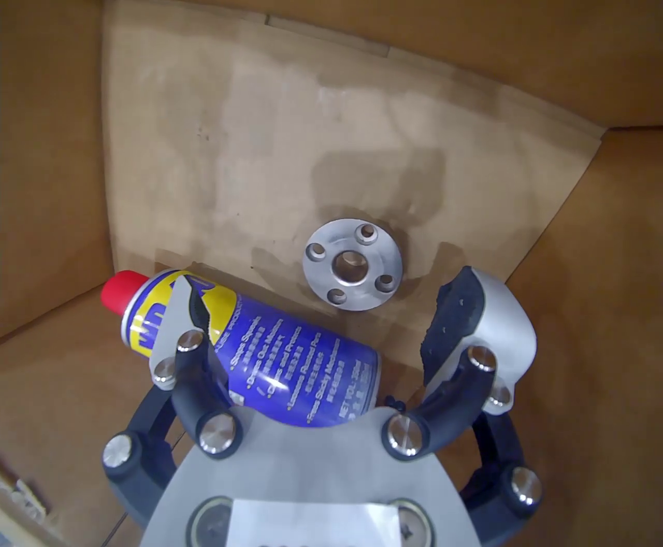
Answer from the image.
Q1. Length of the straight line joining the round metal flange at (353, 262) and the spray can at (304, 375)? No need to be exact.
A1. 0.07 m.

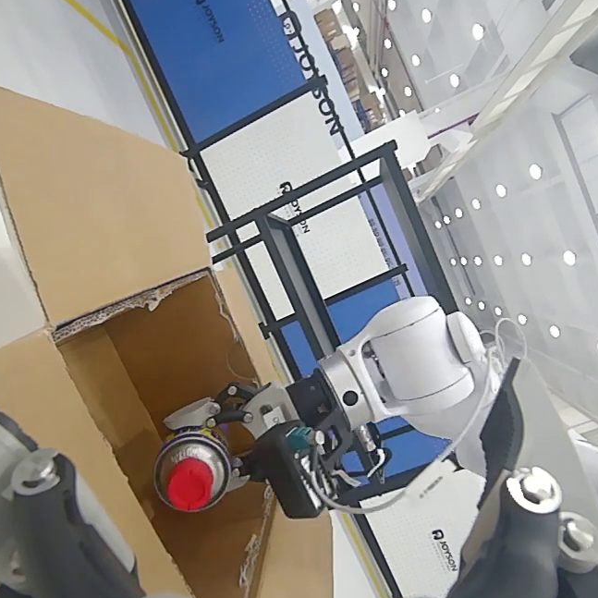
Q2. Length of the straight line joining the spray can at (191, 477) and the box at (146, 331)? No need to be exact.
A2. 0.24 m.

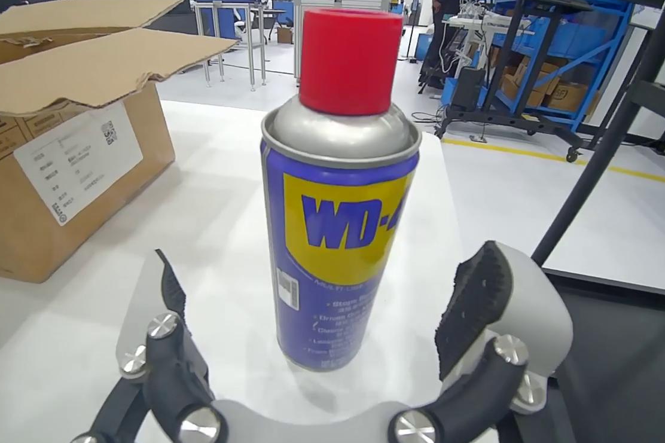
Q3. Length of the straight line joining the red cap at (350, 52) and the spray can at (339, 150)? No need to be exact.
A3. 0.03 m.

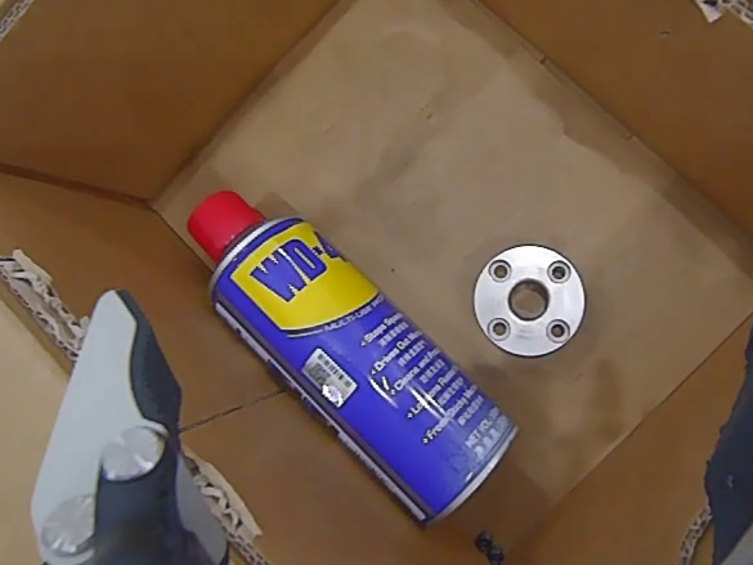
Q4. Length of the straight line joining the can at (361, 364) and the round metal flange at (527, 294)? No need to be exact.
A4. 0.10 m.

